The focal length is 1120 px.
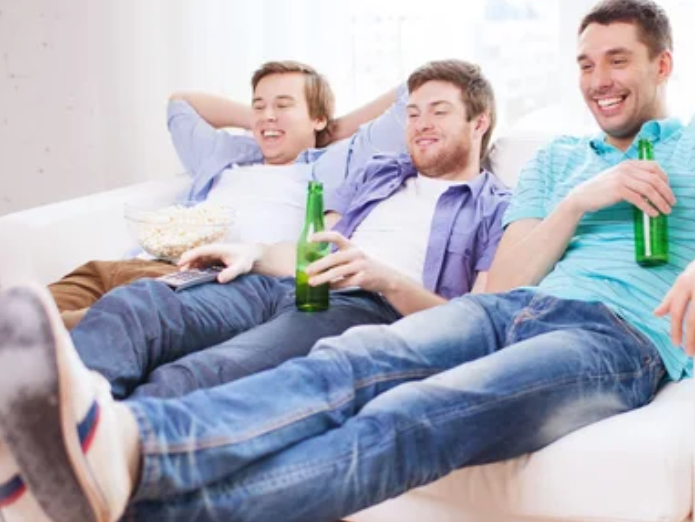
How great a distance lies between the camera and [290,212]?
2738mm

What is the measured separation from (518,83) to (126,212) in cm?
112

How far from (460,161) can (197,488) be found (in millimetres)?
1353

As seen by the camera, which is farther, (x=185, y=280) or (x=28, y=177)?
(x=28, y=177)

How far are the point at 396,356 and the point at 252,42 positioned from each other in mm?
1763

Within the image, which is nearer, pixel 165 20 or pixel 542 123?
pixel 542 123

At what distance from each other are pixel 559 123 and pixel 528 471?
43.6 inches

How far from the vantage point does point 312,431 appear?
1.52m

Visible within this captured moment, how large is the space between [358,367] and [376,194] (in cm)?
96

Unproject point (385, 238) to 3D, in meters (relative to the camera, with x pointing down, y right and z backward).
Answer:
(-0.05, 0.09, -2.50)

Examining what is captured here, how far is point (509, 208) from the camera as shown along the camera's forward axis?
2271 millimetres

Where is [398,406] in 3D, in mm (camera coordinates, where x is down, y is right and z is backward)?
(206, 73, -1584)

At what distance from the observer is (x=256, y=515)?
1405mm

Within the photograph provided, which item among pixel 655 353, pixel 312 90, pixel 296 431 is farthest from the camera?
pixel 312 90

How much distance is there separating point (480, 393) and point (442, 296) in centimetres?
70

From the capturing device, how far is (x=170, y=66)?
11.4 ft

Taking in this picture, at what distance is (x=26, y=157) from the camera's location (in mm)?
4107

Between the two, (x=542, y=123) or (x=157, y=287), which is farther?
(x=542, y=123)

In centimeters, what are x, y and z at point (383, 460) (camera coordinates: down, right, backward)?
(27, 5, -153)

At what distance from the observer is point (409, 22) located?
3.13 metres

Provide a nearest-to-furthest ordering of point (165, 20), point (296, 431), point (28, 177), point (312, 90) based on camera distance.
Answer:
point (296, 431) → point (312, 90) → point (165, 20) → point (28, 177)

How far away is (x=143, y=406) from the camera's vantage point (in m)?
1.37

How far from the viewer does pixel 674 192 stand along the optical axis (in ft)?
6.80
